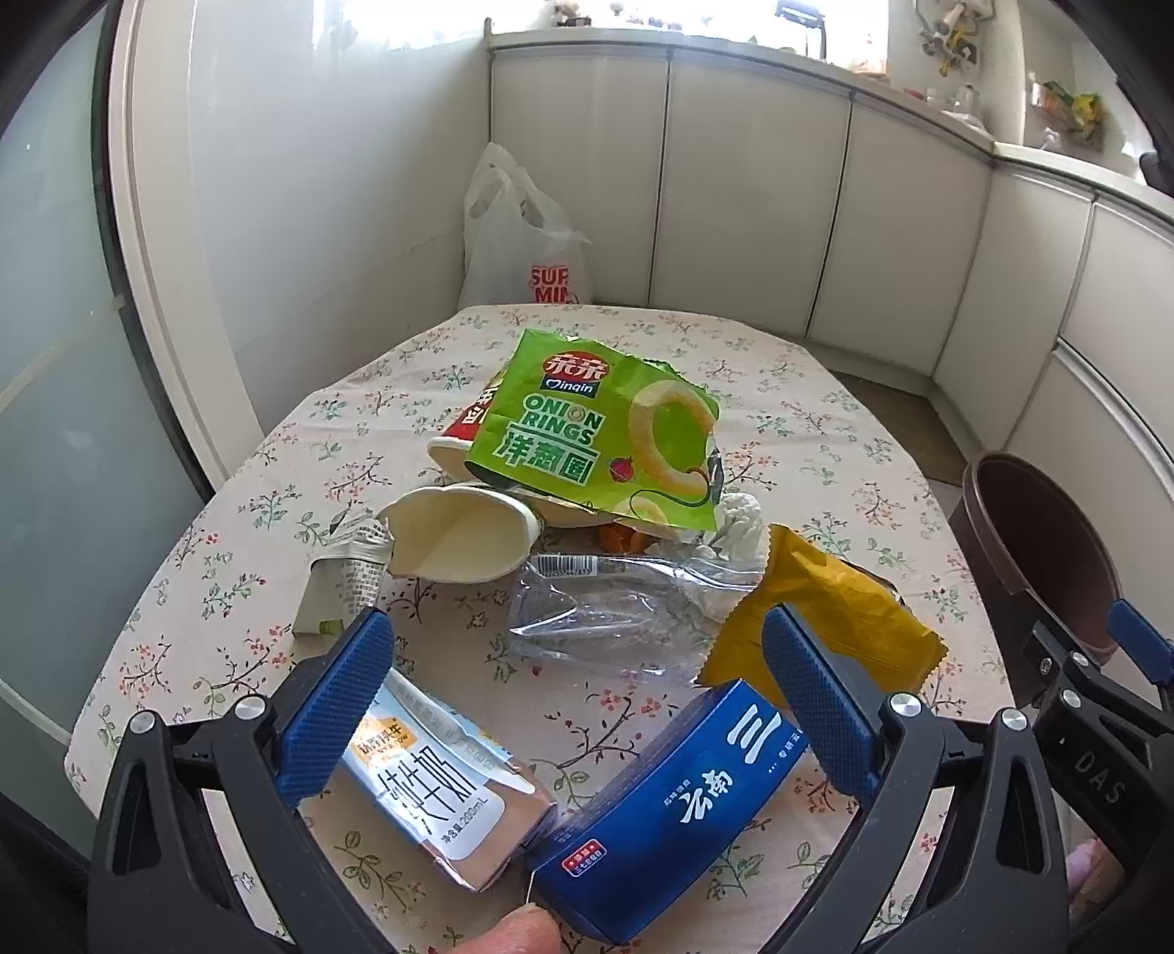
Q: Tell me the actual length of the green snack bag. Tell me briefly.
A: The overall length of the green snack bag works out to 13.1 cm.
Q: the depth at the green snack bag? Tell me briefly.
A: The green snack bag has a depth from the camera of 23.3 cm.
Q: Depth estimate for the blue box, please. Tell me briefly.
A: Looking through the camera, the blue box is about 10.7 cm away.
